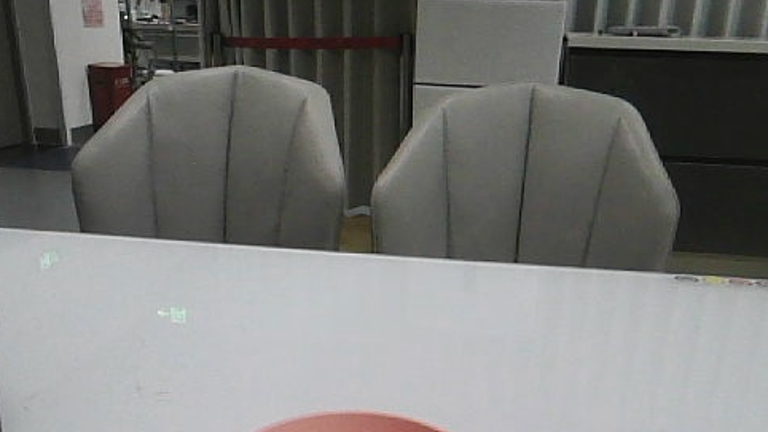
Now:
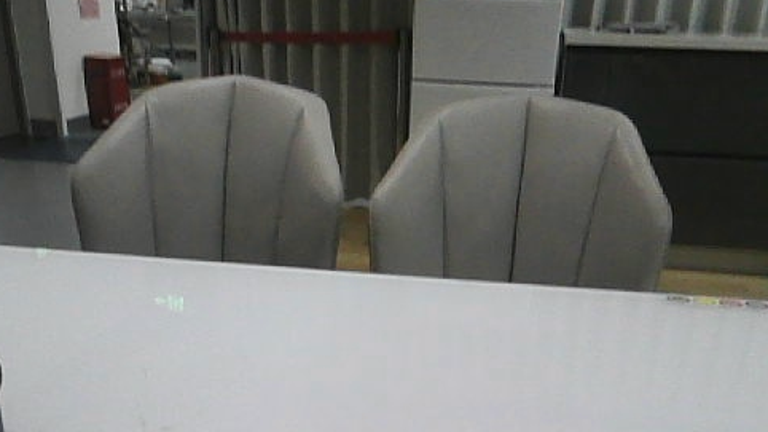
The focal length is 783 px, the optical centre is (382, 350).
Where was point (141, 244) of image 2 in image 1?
[141, 235]
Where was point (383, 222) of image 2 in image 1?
[385, 209]
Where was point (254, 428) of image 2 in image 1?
[252, 393]
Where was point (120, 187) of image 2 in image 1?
[120, 176]
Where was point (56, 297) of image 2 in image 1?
[53, 273]
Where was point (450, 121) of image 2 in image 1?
[453, 109]
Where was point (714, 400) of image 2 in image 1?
[726, 369]
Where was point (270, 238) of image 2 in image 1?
[271, 228]
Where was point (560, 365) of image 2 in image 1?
[566, 337]
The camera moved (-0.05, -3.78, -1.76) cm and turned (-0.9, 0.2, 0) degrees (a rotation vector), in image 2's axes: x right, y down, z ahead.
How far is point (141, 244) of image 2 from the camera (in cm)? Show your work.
Match in image 1: (141, 235)
Lens distortion: small
With the camera's turn undone = (141, 235) rotated by (0.9, -0.2, 0) degrees = (137, 222)
Shift in y = 222 - 244 = -22 px
Pixels from centre = 222 - 350 = -128 px
Depth = (focal length * move down - pixels from centre * move ahead) / shift = (783 * (-3.78) - (-128) * (-1.76)) / (-22) = (-2959.74 - 225.28) / (-22) = -3185.02 / (-22) = 144.8 cm
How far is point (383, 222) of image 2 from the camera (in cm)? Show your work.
Match in image 1: (385, 209)
Lens distortion: small
With the camera's turn undone = (385, 209) rotated by (0.9, -0.2, 0) degrees = (382, 196)
Shift in y = 196 - 222 = -26 px
Pixels from centre = 196 - 350 = -154 px
Depth = (focal length * move down - pixels from centre * move ahead) / shift = (783 * (-3.78) - (-154) * (-1.76)) / (-26) = (-2959.74 - 271.04) / (-26) = -3230.78 / (-26) = 124.3 cm
